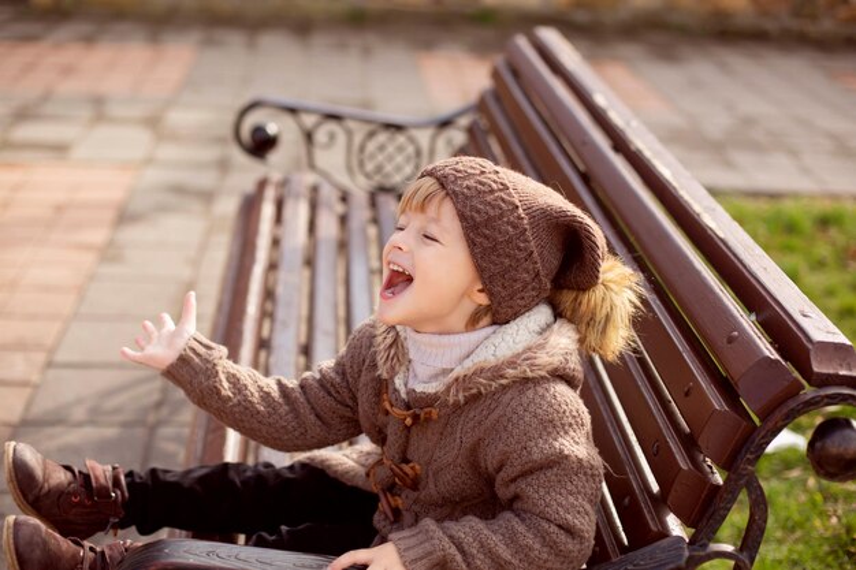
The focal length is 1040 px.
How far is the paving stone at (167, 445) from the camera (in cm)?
345.3
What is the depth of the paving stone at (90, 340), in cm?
402.7
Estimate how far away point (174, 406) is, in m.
3.67
